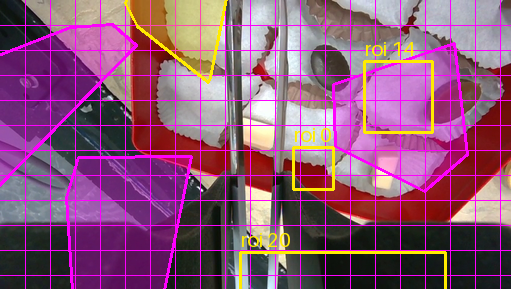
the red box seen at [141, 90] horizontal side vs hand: Left
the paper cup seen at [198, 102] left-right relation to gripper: Left
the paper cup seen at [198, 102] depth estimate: 23.2 centimeters
